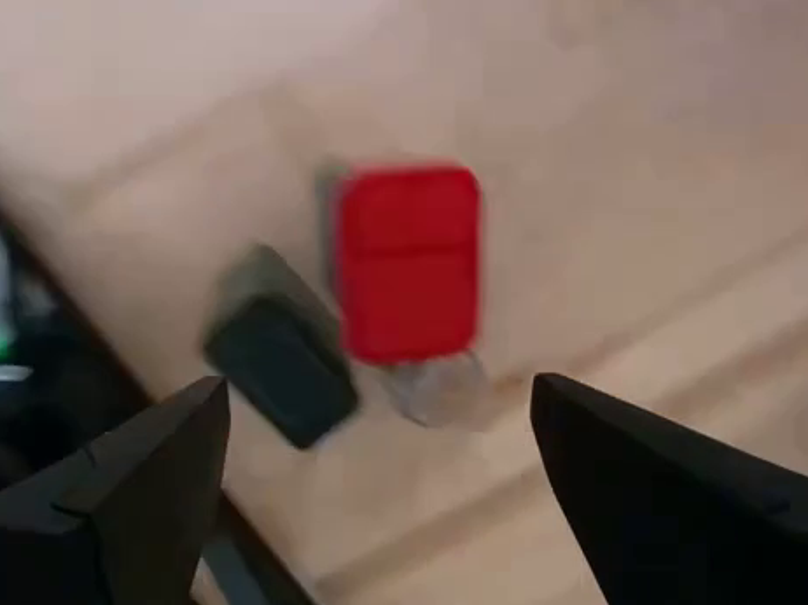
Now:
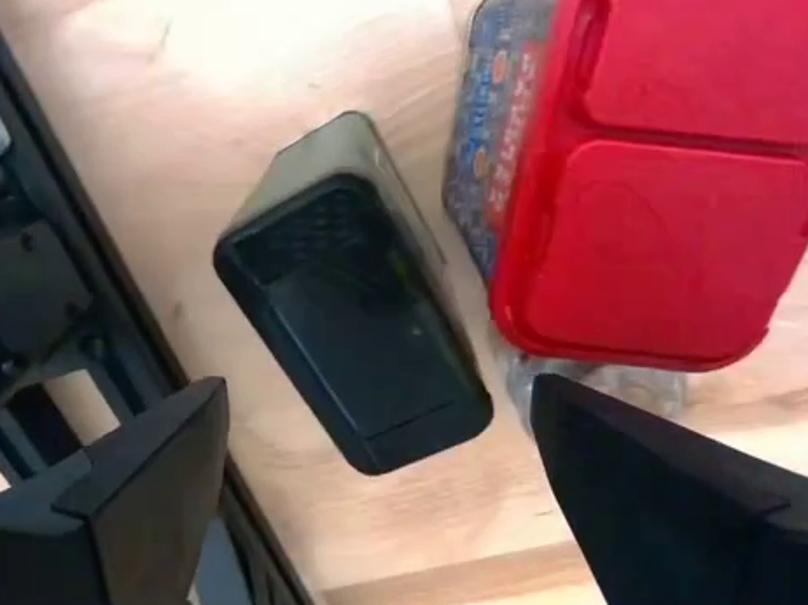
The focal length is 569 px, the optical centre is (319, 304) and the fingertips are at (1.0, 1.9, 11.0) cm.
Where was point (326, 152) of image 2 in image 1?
[246, 281]
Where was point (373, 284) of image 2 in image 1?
[284, 346]
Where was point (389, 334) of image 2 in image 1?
[297, 366]
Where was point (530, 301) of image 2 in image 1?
[365, 336]
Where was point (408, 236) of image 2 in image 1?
[295, 312]
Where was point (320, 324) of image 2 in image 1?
[264, 371]
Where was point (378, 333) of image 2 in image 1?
[291, 366]
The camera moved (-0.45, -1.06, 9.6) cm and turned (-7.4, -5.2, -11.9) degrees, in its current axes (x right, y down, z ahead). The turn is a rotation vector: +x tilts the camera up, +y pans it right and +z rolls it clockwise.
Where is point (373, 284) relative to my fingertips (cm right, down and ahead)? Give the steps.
Match in image 1: (284, 346)
Lens distortion: small
Without the rotation = (284, 346) rotated by (7.4, 5.2, 11.9) degrees = (335, 270)
Disparity in x = 335 - 373 = -38 px
Pixels from centre = 335 - 319 = 16 px
Depth = (focal length × move right - pixels from centre × move ahead) / disparity = (569 × (-0.45) - 16 × 9.6) / (-38) = (-256.05 - 153.6) / (-38) = -409.65 / (-38) = 10.8 cm
Right of the camera = (x - centre x) × depth / focal length = (373 - 319) × 10.8 / 569 = 1.0 cm
Down from the camera = (y - centre y) × depth / focal length = (284 - 304) × 10.8 / 569 = -0.4 cm
From the fingertips = (right, down, depth) - fingertips = (1.0, -0.4, 10.8) - (1.0, 1.9, 11.0) = (0.0, -2.3, -0.2) cm
Between the fingers? no
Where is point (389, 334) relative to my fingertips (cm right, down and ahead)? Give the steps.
Match in image 1: (297, 366)
Lens distortion: small
Without the rotation = (297, 366) rotated by (7.4, 5.2, 11.9) degrees = (344, 292)
Disparity in x = 344 - 389 = -45 px
Pixels from centre = 344 - 319 = 25 px
Depth = (focal length × move right - pixels from centre × move ahead) / disparity = (569 × (-0.45) - 25 × 9.6) / (-45) = (-256.05 - 240) / (-45) = -496.05 / (-45) = 11.0 cm
Right of the camera = (x - centre x) × depth / focal length = (389 - 319) × 11.0 / 569 = 1.4 cm
Down from the camera = (y - centre y) × depth / focal length = (334 - 304) × 11.0 / 569 = 0.6 cm
From the fingertips = (right, down, depth) - fingertips = (1.4, 0.6, 11.0) - (1.0, 1.9, 11.0) = (0.4, -1.3, 0.0) cm
Between the fingers? maybe
